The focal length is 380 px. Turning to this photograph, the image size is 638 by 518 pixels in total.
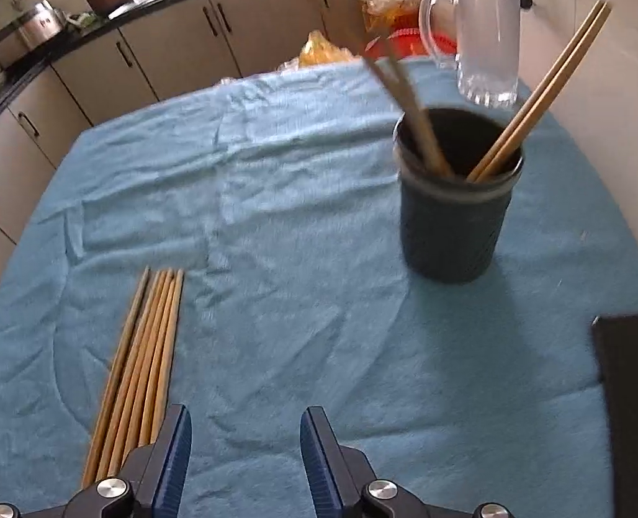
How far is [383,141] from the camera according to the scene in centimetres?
37.7

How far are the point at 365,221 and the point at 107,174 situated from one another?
1.133 feet

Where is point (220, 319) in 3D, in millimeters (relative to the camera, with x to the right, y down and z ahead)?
(-73, 45, 275)

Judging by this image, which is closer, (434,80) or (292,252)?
(292,252)

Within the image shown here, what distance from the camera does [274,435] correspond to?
21.7 cm

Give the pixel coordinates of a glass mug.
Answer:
(486, 50)

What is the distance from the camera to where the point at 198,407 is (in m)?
0.23

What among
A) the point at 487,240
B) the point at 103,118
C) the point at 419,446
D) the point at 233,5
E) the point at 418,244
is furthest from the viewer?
the point at 103,118

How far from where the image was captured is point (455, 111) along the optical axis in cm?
23.3

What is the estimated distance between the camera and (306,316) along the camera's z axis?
267 millimetres

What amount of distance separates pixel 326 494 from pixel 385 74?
0.728ft

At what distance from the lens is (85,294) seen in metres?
0.31

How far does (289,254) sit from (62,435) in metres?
0.24

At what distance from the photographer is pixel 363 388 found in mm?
229

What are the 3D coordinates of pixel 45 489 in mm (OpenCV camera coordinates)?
(-204, 173, 195)

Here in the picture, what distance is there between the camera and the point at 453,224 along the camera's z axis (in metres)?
0.22

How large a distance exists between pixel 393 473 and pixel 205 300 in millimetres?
188

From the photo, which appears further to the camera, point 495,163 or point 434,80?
point 434,80

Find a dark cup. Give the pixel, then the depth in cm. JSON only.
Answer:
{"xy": [455, 211], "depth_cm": 21.0}
